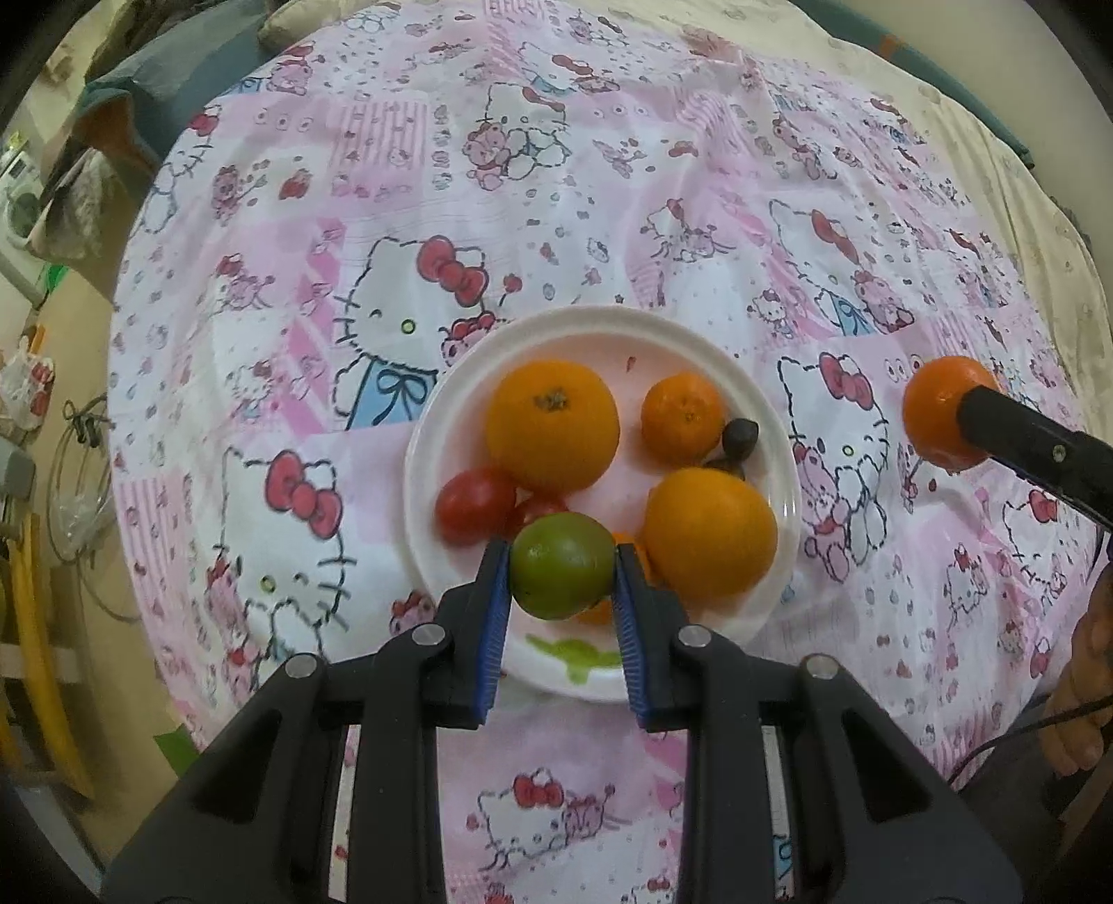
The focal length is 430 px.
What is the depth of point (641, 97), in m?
0.315
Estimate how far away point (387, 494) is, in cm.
19.4
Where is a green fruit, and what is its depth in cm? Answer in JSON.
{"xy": [562, 557], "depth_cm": 10.6}
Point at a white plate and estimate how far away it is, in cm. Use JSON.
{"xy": [627, 346], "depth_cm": 23.3}
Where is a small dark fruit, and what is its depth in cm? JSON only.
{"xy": [739, 434], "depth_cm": 20.8}
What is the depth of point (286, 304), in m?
0.212
